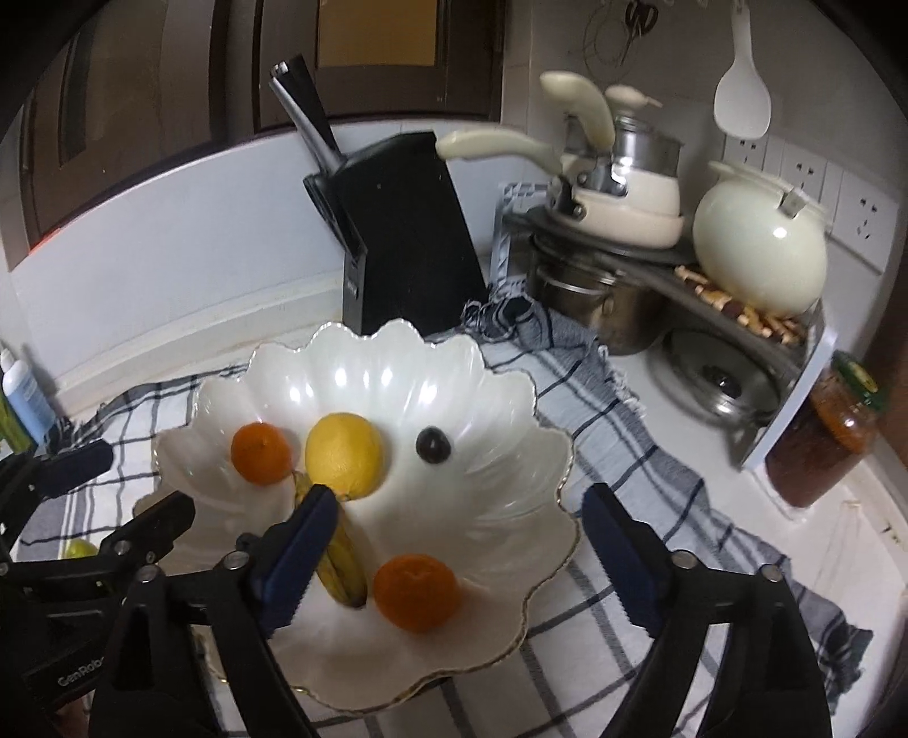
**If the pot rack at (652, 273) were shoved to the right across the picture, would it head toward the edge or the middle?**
The edge

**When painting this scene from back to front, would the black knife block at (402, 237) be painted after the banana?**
No

